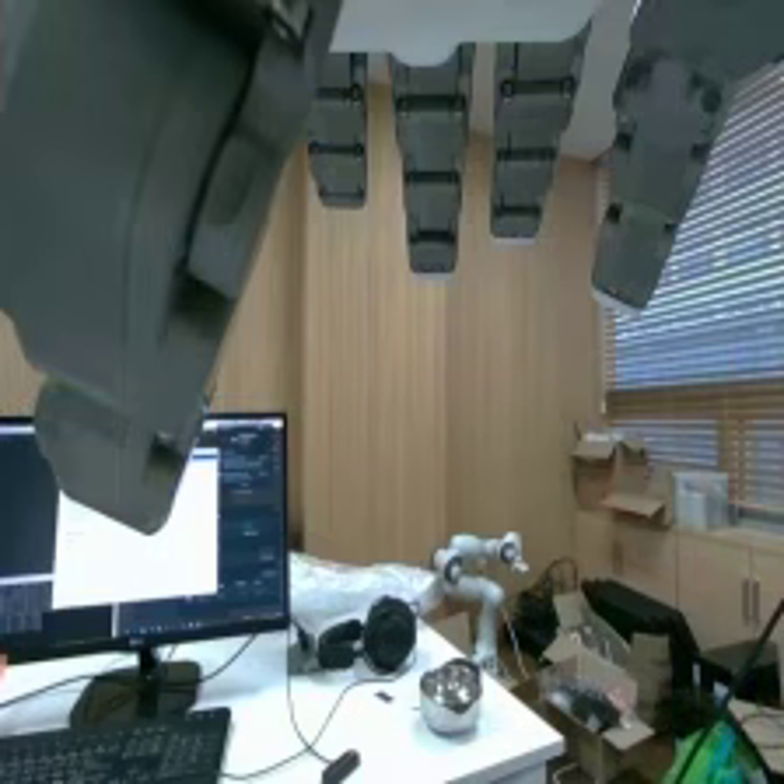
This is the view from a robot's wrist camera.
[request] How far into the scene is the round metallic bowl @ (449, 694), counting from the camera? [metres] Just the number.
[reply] 0.805
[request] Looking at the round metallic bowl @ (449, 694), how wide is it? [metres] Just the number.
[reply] 0.101
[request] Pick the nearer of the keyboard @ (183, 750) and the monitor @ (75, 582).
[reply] keyboard
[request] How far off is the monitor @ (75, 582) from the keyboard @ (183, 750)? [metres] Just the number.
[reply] 0.325
